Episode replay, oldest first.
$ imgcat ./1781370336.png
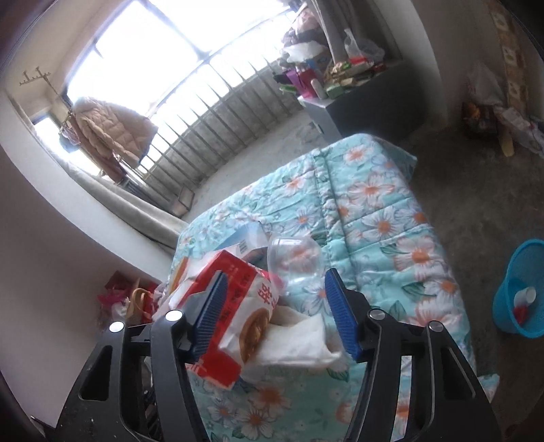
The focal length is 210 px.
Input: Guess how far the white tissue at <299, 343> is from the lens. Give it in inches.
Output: 6.7 inches
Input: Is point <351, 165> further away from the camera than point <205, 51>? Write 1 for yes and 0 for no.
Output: 0
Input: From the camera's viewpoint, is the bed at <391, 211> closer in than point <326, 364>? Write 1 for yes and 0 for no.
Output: 0
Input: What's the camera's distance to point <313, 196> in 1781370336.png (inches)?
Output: 14.0 inches
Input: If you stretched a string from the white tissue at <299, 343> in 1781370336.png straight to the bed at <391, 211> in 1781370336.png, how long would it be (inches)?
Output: 8.4 inches
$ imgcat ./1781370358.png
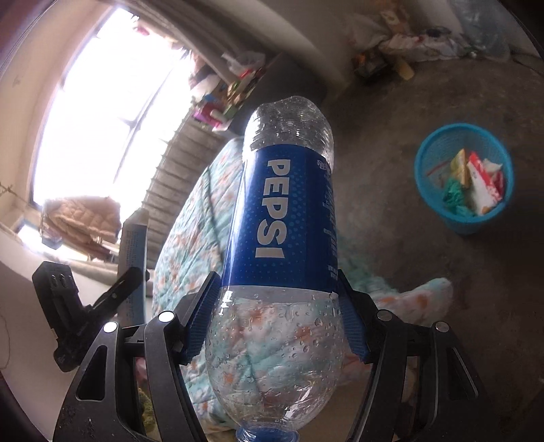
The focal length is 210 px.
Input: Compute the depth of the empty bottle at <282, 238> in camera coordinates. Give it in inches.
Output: 3.6 inches
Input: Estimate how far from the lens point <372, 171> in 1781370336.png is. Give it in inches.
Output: 12.8 inches
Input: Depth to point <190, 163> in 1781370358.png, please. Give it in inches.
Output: 85.9 inches
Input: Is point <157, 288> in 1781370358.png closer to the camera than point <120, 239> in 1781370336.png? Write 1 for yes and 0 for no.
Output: 1
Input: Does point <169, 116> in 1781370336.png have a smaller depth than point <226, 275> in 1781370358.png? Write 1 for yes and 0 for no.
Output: 0
